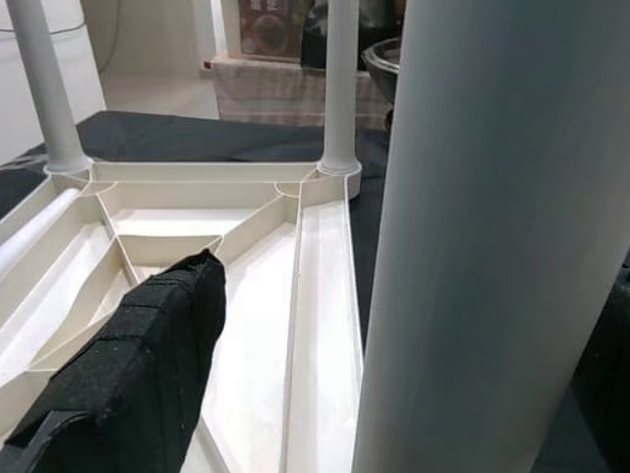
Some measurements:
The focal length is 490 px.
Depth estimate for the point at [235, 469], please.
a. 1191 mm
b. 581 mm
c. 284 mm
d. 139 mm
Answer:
c
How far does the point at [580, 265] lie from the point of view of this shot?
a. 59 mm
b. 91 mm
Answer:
a
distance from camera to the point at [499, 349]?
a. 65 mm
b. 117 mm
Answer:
a
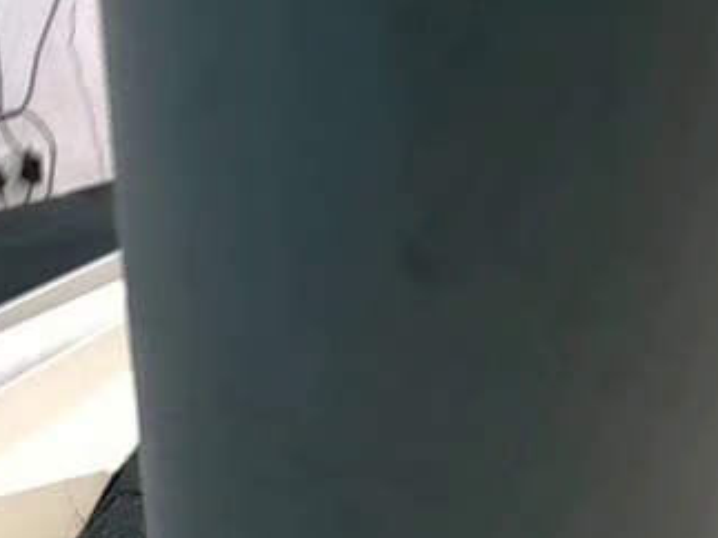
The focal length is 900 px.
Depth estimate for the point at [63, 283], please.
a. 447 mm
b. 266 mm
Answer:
a
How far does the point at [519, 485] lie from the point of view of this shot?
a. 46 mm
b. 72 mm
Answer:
a
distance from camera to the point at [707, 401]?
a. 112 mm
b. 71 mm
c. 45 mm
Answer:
c
